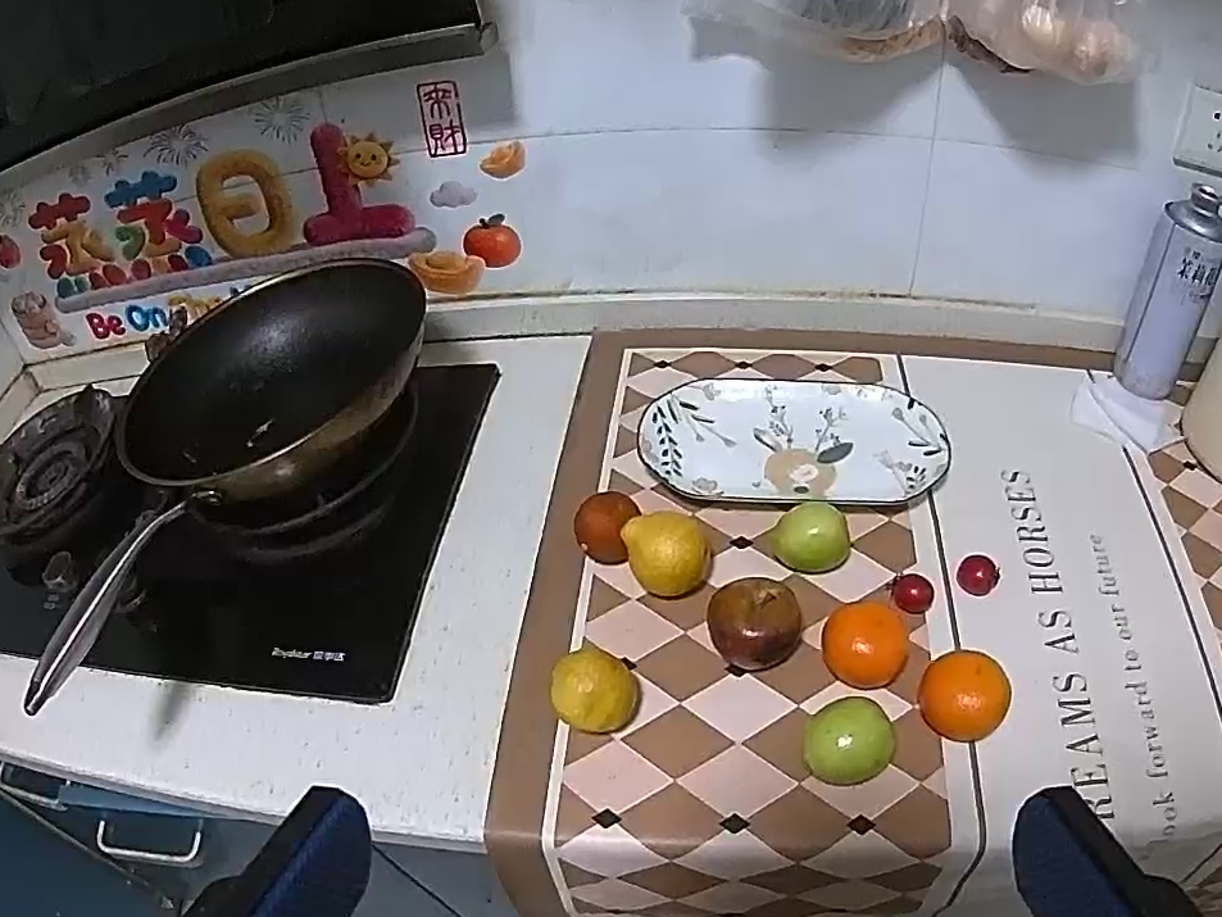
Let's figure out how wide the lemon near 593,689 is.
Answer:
2.3 in
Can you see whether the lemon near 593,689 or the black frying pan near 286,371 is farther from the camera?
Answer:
the black frying pan
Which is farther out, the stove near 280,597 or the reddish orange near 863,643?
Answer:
the stove
